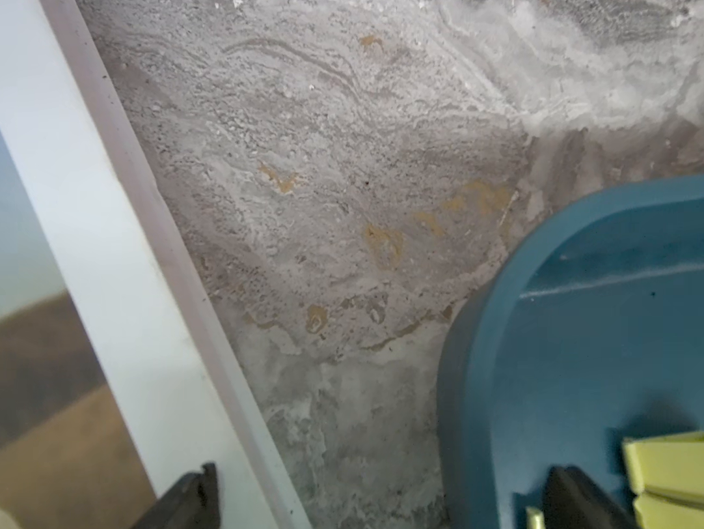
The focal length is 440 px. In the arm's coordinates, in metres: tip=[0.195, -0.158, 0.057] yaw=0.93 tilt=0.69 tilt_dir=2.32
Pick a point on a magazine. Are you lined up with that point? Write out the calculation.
Magazine: at (4, 372)
Going straight down, the gripper lands at: (363, 426)
Gap right in the picture ≈ -0.081 m
Gap up in the picture ≈ 0.020 m
Picture right, in the arm's axes = (cos(yaw), sin(yaw)) = (cos(0.93), sin(0.93)) = (0.598, 0.802)
Picture up, in the arm's axes = (-sin(yaw), cos(yaw)) = (-0.802, 0.598)
Move = gap right × picture right + gap up × picture up = -0.081 × (0.598, 0.802) + 0.020 × (-0.802, 0.598) = (-0.064, -0.053) m
New position = tip + move = (0.195, -0.158) + (-0.064, -0.053) = (0.131, -0.211) m
Distance to move = √((-0.064)² + (-0.053)²) = 0.083 m
Lined up (within 0.02 m)? 0.083 ≥ 0.02, so no
